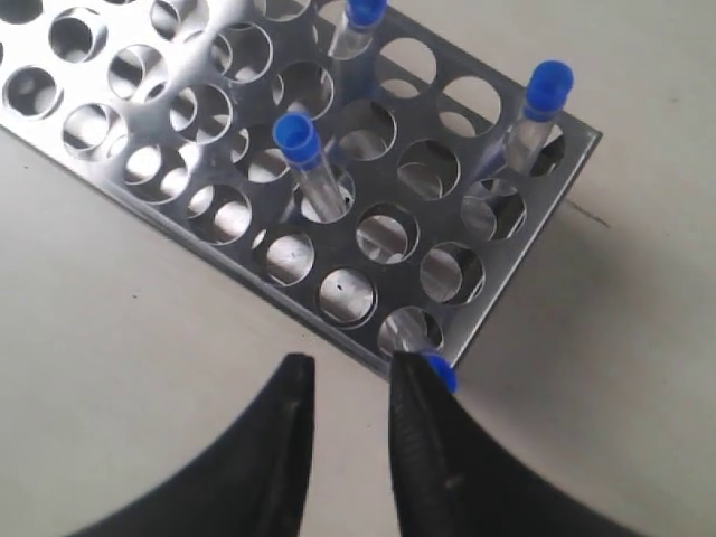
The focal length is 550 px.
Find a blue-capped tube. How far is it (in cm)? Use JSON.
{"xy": [297, 139], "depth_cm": 15.5}
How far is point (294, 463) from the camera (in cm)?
8.7
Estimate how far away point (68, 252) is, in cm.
27.2
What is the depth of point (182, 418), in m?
0.262
